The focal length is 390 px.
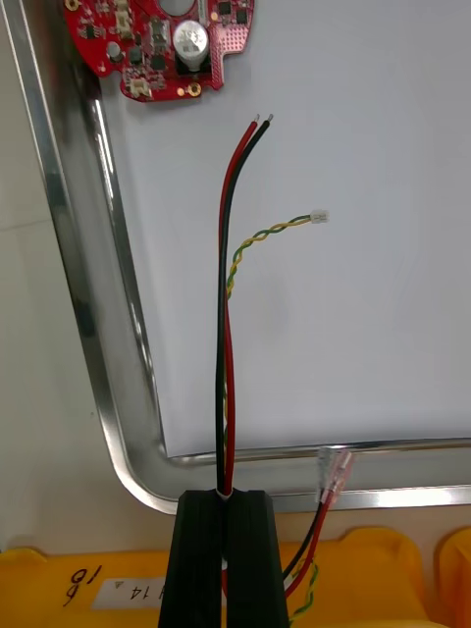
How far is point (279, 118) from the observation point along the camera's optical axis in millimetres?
192

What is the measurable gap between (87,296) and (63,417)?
3.99 inches

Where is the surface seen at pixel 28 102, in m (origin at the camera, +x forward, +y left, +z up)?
(0.178, 0.092, 0.098)

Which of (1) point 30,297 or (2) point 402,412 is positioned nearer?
(2) point 402,412

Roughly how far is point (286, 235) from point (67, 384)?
0.535 ft

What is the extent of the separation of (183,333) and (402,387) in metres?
0.125

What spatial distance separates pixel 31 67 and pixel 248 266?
0.452ft

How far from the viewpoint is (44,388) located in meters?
0.248

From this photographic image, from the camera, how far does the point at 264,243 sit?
0.206m

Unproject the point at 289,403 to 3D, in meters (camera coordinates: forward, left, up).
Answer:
(0.223, -0.036, -0.052)

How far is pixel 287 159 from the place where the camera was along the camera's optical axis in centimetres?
19.5

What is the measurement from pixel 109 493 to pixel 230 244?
0.184 meters

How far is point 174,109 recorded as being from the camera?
198mm

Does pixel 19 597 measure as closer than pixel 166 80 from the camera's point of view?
No

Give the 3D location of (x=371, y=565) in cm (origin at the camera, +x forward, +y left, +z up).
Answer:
(21.9, -8.3, -14.4)

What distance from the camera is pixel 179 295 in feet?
0.719

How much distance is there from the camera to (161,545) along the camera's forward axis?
10.30 inches

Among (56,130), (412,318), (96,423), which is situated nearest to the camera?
(56,130)

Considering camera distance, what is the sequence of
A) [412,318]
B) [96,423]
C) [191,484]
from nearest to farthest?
[412,318] → [191,484] → [96,423]

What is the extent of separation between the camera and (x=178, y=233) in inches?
8.32

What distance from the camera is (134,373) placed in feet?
0.726

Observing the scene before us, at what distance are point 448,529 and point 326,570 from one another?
0.262ft

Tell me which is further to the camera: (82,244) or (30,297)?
(30,297)
